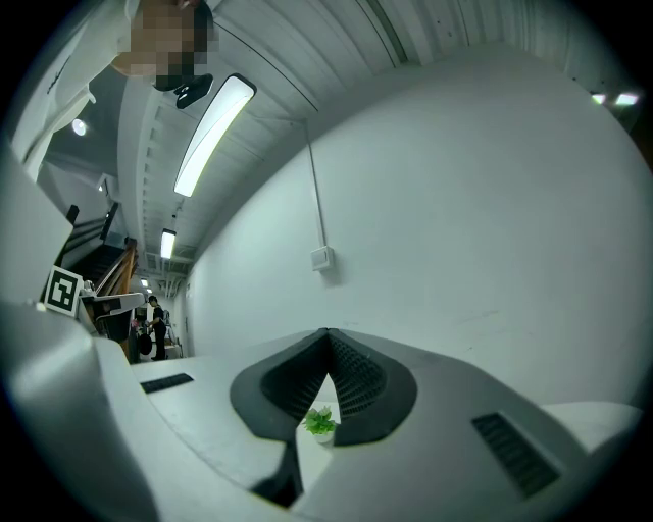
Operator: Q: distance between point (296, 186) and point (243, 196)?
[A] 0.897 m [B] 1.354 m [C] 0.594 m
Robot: [A]
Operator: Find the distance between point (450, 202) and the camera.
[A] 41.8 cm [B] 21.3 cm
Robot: [A]
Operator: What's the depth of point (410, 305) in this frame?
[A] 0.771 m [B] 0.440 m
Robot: [B]
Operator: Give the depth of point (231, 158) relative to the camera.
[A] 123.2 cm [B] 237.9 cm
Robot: [A]
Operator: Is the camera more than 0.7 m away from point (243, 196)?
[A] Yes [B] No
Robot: [A]
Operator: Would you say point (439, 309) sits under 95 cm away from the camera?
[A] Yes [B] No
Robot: [A]
